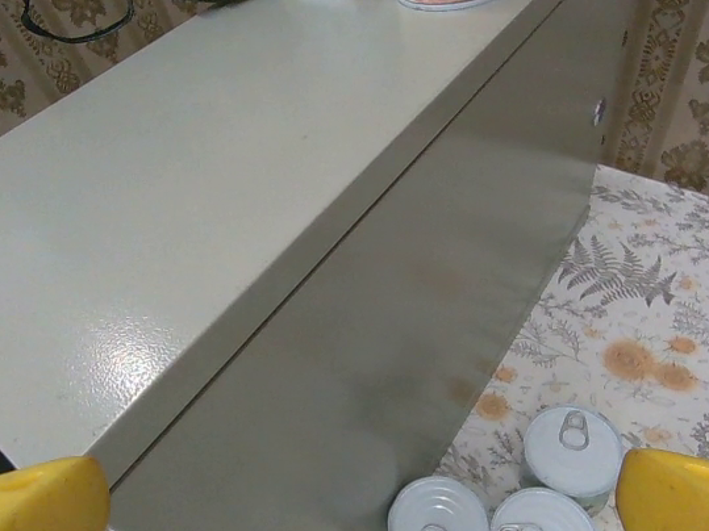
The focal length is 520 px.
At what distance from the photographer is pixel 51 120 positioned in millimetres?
285

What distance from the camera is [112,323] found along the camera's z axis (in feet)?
0.56

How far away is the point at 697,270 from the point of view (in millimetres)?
553

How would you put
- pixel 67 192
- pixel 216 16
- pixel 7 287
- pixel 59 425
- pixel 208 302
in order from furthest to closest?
pixel 216 16, pixel 67 192, pixel 7 287, pixel 208 302, pixel 59 425

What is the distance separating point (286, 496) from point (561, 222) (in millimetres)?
398

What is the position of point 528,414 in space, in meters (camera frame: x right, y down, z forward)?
(0.165, 0.142, 0.481)

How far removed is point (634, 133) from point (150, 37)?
2.193 feet

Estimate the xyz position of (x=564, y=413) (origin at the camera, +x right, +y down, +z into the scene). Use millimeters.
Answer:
(173, 122, 415)

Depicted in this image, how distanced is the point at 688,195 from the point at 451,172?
0.51 metres

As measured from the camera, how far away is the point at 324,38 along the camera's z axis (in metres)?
0.29

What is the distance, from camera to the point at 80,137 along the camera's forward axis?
26.5 cm

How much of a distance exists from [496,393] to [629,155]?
389 millimetres

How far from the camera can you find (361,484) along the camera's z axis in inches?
12.76

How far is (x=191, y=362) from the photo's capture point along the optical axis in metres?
0.16

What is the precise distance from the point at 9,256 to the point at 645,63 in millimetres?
653

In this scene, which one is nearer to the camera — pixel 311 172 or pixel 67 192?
pixel 311 172

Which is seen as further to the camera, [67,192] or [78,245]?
[67,192]

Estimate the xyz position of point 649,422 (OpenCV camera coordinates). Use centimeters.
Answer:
(26.7, 14.2, 45.5)

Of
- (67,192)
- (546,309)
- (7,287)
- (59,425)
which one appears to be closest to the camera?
(59,425)

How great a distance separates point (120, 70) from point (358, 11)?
0.15 m

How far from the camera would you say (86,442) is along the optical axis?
5.59 inches

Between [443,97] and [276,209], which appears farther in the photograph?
[443,97]

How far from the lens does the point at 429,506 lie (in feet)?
1.25
